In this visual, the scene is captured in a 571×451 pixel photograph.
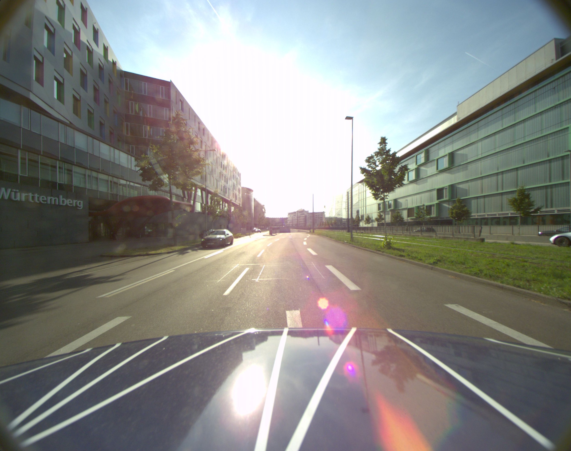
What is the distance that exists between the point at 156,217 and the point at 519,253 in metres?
41.2

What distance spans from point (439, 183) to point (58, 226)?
65801mm

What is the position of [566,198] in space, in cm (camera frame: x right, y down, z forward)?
(3727, -395, 2673)

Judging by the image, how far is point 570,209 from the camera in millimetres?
22911

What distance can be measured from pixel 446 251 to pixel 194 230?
4474 centimetres

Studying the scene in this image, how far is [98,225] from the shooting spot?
27012mm

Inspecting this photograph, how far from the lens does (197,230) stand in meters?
46.4

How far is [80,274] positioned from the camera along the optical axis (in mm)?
7690

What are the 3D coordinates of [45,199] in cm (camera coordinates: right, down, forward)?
(-2005, -232, 1667)

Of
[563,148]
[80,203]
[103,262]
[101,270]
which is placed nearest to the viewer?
[101,270]

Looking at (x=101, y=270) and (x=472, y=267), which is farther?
(x=101, y=270)

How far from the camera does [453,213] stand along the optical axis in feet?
123

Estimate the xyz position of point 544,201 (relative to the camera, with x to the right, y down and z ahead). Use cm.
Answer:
(3738, -379, 2902)

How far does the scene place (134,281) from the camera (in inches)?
261

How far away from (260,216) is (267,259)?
67.1 metres

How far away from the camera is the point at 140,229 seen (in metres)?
28.8

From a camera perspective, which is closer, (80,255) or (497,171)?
(80,255)

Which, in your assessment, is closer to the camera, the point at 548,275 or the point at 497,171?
the point at 548,275

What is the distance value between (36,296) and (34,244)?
1721 centimetres

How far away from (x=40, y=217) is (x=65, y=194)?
2923 millimetres

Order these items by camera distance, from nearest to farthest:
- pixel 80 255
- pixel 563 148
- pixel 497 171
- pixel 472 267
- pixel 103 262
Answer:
pixel 472 267 → pixel 103 262 → pixel 80 255 → pixel 563 148 → pixel 497 171

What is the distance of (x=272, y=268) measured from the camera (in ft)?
26.2

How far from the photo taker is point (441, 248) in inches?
498
